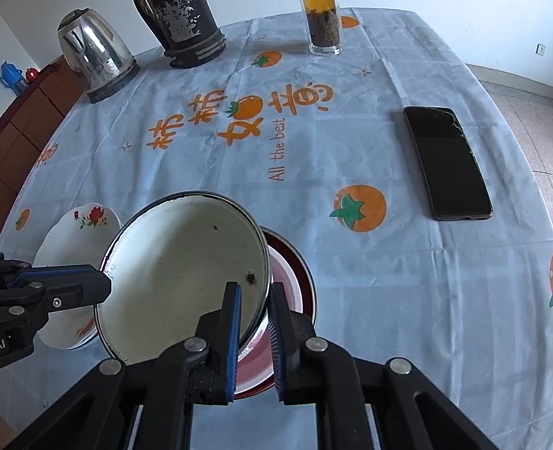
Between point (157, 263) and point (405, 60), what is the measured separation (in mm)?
472

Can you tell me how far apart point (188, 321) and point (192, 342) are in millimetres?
90

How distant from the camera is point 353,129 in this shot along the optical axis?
31.2 centimetres

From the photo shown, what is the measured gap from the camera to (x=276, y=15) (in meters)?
0.564

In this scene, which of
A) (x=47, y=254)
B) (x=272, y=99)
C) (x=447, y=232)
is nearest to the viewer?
(x=447, y=232)

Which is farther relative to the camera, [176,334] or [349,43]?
[349,43]

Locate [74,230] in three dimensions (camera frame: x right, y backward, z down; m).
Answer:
(-0.255, -0.283, 0.009)

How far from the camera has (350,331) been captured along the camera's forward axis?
0.210m

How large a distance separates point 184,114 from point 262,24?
361 mm

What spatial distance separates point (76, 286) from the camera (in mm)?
112

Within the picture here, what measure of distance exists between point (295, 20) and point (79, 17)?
1.685 feet

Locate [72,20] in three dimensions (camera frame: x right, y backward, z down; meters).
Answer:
(-0.444, -0.359, -0.462)

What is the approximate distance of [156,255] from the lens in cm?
16.8

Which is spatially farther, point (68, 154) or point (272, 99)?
point (68, 154)

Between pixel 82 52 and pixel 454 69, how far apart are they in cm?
76.6

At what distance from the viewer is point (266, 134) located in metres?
0.335

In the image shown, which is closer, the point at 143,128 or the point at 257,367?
the point at 257,367

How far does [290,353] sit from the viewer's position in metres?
0.077

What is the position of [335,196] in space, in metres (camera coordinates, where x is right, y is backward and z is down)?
(0.060, -0.273, -0.028)

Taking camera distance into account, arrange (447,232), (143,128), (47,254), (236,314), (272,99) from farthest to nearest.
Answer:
(143,128), (272,99), (47,254), (447,232), (236,314)

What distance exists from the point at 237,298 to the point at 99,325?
0.306 feet

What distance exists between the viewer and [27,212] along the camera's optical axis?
39.0 centimetres

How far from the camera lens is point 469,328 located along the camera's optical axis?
0.185 m
